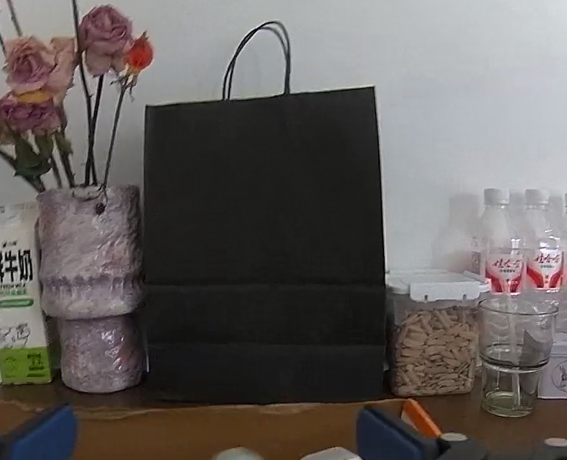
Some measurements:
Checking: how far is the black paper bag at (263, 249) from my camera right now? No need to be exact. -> 0.50 meters.
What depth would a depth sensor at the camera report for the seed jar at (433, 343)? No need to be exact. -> 0.48 meters.
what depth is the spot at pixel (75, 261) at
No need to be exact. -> 0.49 meters.
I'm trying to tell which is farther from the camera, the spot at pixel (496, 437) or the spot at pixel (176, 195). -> The spot at pixel (176, 195).
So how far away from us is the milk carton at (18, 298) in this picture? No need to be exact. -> 0.53 meters.
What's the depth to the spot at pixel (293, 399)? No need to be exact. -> 0.49 meters.
